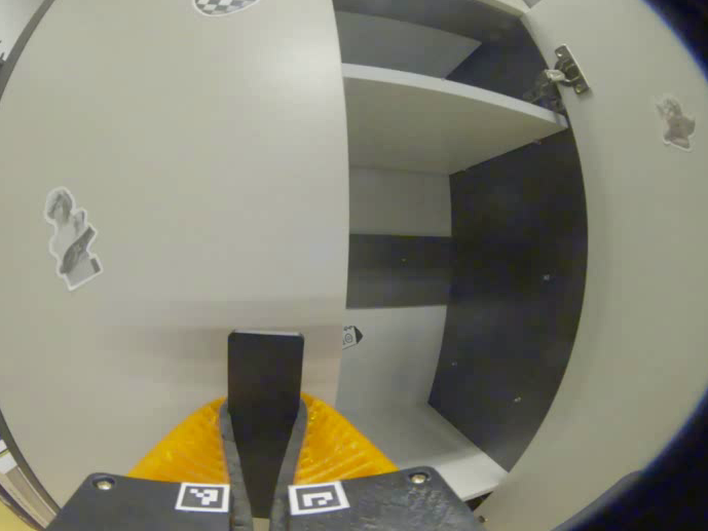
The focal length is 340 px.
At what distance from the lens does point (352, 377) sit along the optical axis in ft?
0.78

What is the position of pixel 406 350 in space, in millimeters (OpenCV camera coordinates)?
(44, 74, 247)

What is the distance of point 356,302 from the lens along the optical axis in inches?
9.12

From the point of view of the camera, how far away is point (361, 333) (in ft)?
0.77

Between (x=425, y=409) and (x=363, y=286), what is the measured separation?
135mm

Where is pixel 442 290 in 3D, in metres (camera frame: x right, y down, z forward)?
(0.069, 0.022, 0.248)

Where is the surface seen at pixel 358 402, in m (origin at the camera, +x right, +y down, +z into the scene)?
(0.010, 0.122, 0.241)

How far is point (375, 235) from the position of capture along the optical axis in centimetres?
23.2

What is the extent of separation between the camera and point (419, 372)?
0.830ft

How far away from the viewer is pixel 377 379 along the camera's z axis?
24.4 cm

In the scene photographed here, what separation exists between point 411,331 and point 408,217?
0.314ft

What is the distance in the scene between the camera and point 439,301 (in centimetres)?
24.9

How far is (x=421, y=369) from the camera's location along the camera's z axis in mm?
253

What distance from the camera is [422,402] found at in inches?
10.16
